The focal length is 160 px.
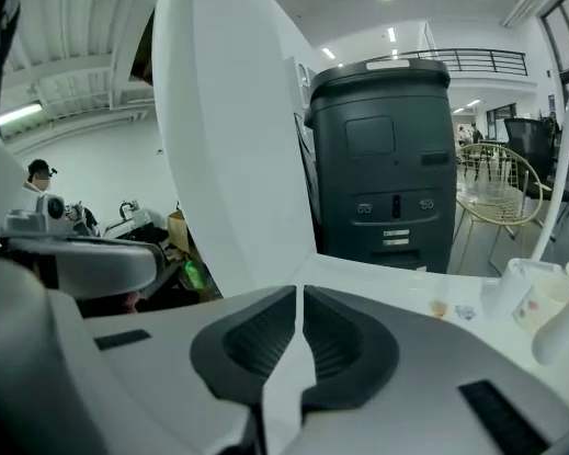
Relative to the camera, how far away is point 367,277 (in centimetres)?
34.2

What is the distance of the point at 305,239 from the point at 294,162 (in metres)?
0.201

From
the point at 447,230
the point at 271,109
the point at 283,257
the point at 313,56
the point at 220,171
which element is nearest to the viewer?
the point at 220,171

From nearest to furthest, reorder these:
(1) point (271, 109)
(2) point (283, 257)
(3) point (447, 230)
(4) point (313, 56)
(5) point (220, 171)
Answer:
1. (5) point (220, 171)
2. (1) point (271, 109)
3. (2) point (283, 257)
4. (3) point (447, 230)
5. (4) point (313, 56)

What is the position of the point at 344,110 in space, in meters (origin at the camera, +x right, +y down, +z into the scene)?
(0.190, -0.377, 0.432)

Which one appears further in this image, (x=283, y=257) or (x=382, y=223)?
(x=382, y=223)

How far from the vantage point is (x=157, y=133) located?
275.6 cm

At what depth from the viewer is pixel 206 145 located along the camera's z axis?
21.0 cm

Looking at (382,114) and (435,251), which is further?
(435,251)

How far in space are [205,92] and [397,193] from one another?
1.940 ft

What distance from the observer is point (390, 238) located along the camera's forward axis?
557 mm

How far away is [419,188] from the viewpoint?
446 mm

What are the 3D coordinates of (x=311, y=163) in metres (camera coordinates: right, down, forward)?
(0.151, -0.356, 0.874)

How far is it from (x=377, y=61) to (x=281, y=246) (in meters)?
0.566

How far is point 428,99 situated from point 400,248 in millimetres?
546

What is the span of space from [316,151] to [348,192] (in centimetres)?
20.0

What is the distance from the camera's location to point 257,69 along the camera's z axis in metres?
0.239

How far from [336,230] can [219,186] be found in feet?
1.699

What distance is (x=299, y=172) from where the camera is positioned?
15.36 inches

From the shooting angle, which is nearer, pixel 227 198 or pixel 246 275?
pixel 227 198

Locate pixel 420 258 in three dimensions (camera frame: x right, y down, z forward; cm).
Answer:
(54.8, 14.1, 55.0)

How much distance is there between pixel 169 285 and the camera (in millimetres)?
648

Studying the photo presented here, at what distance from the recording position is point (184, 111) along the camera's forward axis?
0.213 meters
